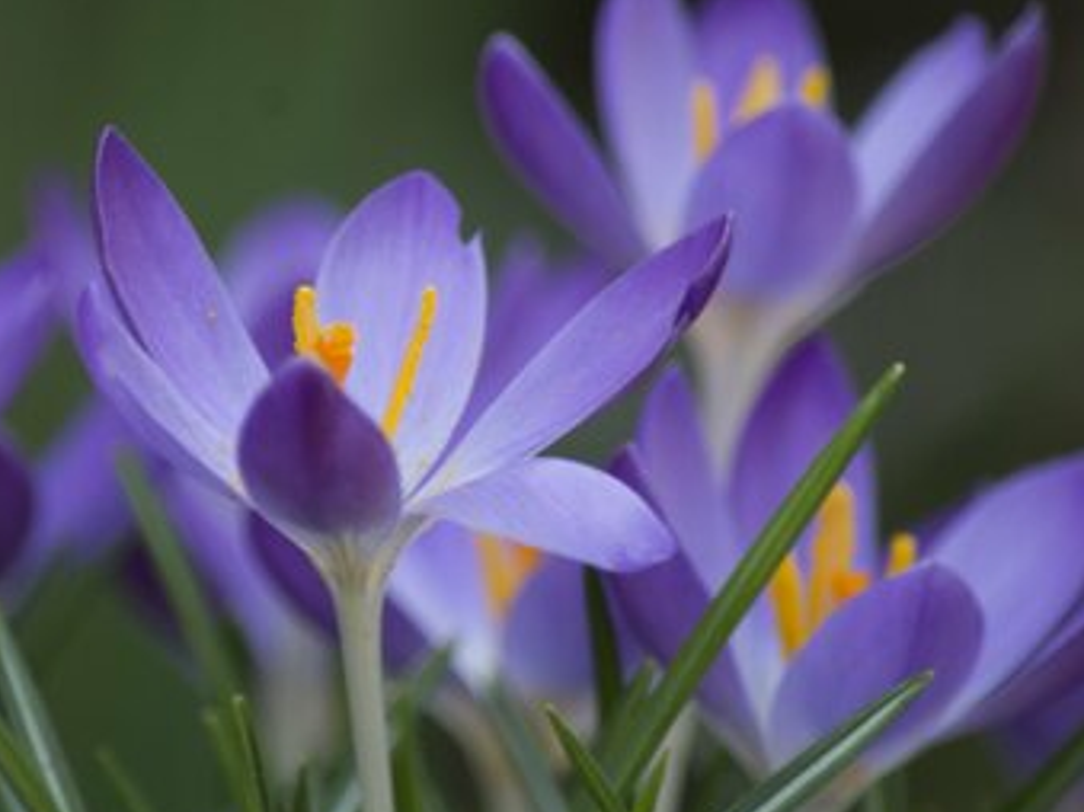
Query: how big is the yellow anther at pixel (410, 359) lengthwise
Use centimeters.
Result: 1.2
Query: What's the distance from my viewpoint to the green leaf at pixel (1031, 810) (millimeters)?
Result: 381
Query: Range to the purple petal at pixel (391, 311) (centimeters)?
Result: 36.2
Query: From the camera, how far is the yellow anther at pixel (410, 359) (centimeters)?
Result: 35.7
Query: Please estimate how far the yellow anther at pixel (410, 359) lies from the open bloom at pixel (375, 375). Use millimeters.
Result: 7
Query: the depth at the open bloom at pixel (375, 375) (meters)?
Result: 0.363
